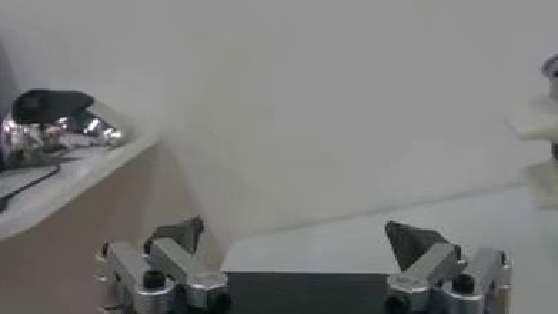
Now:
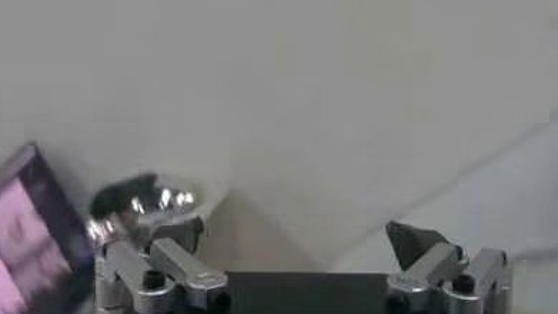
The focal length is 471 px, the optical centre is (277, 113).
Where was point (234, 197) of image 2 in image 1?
[161, 147]
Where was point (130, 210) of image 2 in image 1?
[54, 124]
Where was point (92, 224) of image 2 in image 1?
[9, 119]
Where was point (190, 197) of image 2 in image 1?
[119, 134]
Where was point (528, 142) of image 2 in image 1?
[439, 202]
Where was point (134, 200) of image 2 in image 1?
[63, 119]
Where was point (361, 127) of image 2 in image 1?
[302, 131]
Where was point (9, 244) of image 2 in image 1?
out of view
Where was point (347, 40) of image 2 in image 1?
[322, 47]
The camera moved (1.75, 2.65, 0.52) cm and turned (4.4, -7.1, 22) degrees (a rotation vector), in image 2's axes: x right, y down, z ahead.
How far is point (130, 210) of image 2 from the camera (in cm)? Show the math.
Match in image 1: (54, 124)
Lens distortion: small
With the camera's turn undone = (54, 124) rotated by (-4.4, 7.1, -22) degrees = (144, 227)
Parallax in y = 227 - 210 = 17 px
Pixels from centre = 227 - 113 = 114 px
Depth = (focal length · move down - pixels from centre · move ahead) / parallax = (471 · 2.65 - 114 · 0.52) / 17 = (1248.15 - 59.28) / 17 = 1188.87 / 17 = 69.9 cm
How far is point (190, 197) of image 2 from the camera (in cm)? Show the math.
Match in image 1: (119, 134)
Lens distortion: small
With the camera's turn undone = (119, 134) rotated by (-4.4, 7.1, -22) degrees = (205, 214)
Parallax in y = 214 - 197 = 17 px
Pixels from centre = 214 - 113 = 101 px
Depth = (focal length · move down - pixels from centre · move ahead) / parallax = (471 · 2.65 - 101 · 0.52) / 17 = (1248.15 - 52.52) / 17 = 1195.63 / 17 = 70.3 cm
